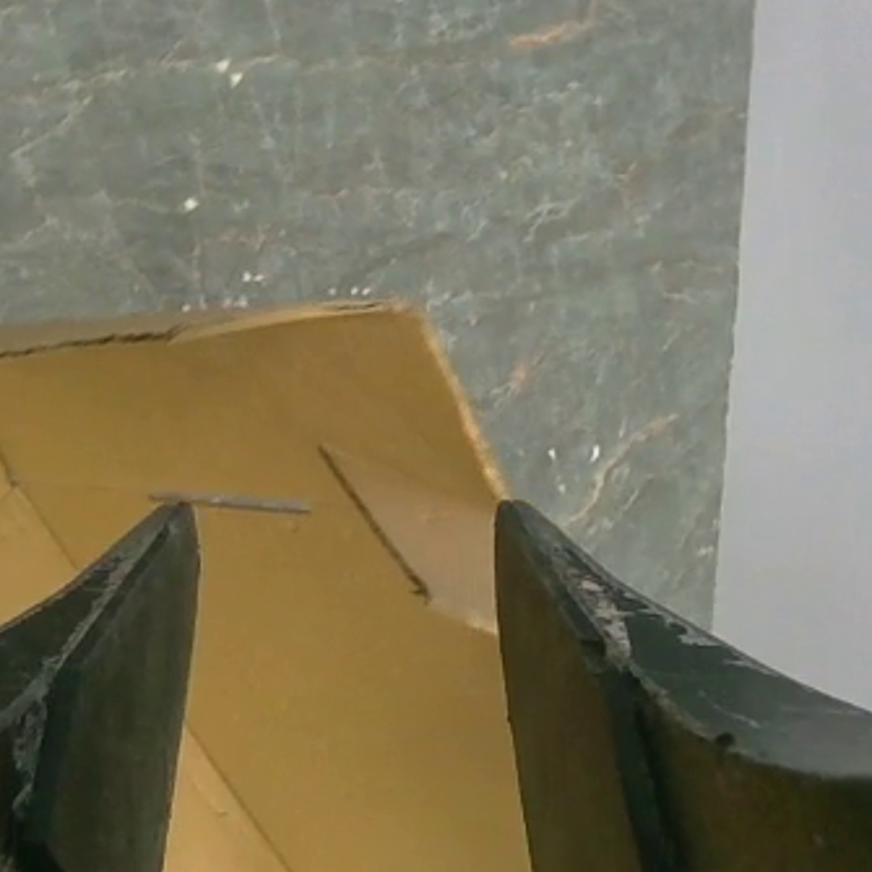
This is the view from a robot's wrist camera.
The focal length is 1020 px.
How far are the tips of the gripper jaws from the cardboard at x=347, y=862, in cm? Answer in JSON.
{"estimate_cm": 30.6}
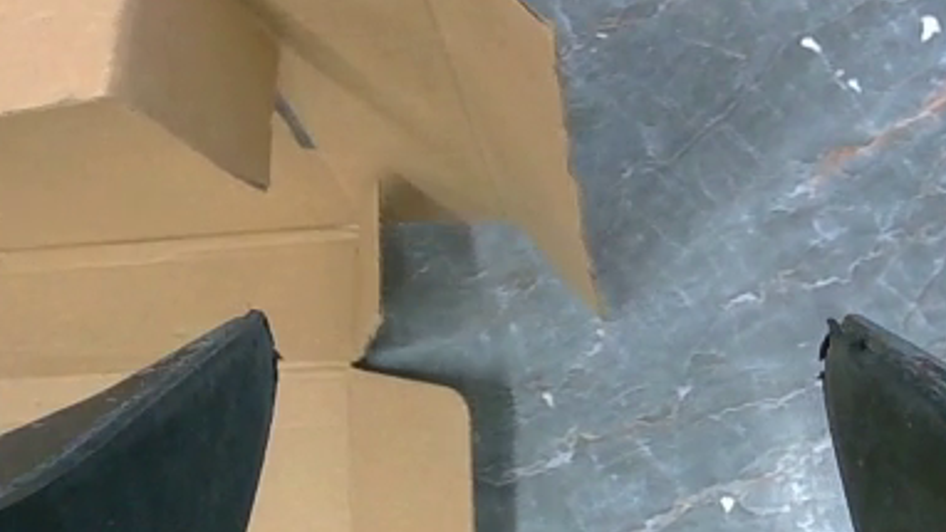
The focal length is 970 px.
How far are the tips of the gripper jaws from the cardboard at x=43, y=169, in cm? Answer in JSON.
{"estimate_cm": 27.1}
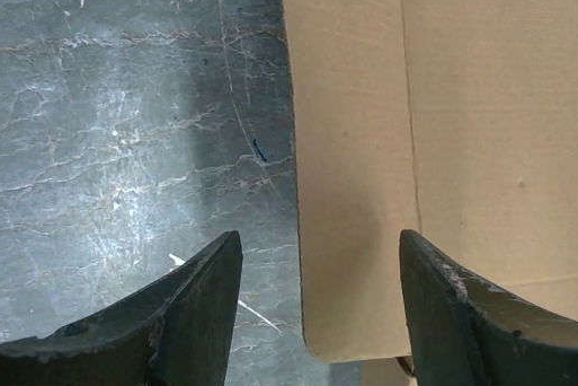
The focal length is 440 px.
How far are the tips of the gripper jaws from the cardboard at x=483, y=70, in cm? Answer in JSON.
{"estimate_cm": 10.4}
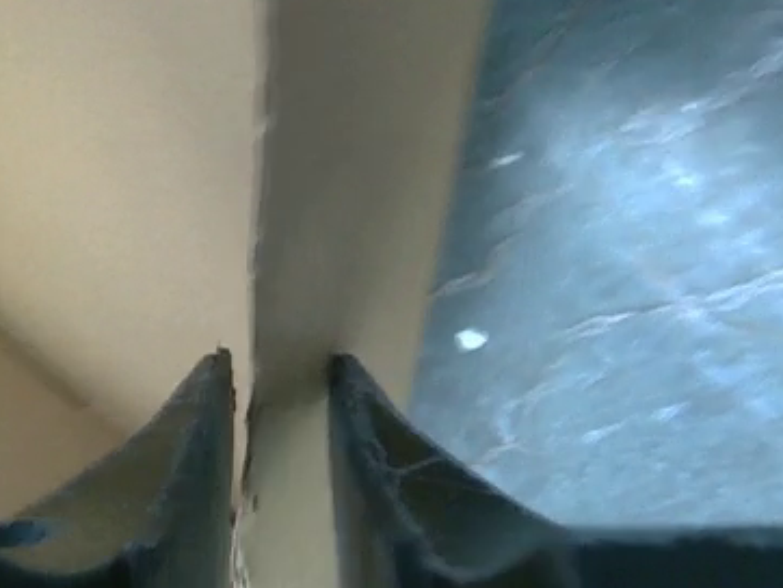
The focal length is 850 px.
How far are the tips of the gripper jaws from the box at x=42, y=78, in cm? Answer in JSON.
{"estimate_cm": 15.1}
